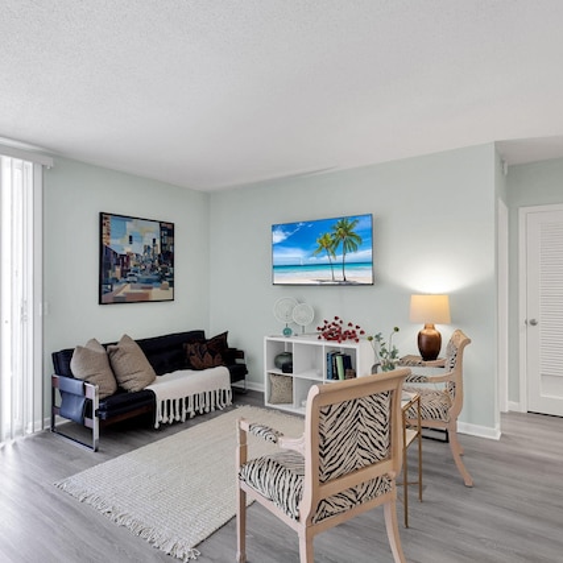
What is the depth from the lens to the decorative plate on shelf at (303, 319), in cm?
464.5
